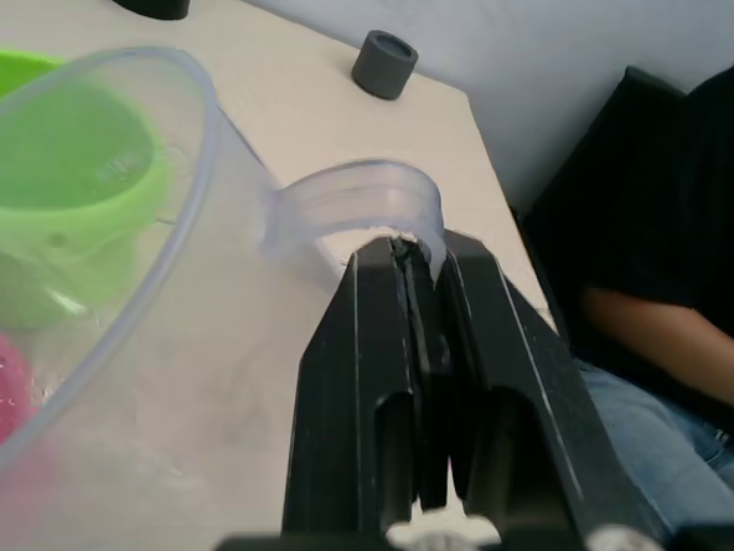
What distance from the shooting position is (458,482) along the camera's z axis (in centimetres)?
6.6

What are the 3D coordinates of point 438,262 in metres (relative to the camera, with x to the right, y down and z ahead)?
(0.011, -0.002, 0.075)

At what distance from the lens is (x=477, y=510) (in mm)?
66

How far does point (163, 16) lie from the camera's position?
0.471 metres

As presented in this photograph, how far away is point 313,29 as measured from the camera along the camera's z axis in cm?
62.8

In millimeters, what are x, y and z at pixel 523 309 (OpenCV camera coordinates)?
(21, 5, 66)

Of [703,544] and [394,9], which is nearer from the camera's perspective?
[703,544]

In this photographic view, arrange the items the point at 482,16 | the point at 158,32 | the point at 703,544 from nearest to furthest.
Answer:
the point at 703,544 < the point at 158,32 < the point at 482,16

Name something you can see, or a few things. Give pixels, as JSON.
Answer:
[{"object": "person", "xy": [673, 281]}]

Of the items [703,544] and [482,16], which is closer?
[703,544]

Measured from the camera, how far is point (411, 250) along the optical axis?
7.8cm

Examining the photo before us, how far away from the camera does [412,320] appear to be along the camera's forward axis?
0.066m

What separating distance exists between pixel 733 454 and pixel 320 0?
0.826 metres

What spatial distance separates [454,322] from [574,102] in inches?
32.92

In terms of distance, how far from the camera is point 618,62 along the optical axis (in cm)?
74.3

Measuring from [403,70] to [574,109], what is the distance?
0.383 metres

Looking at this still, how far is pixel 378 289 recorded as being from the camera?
0.224 feet
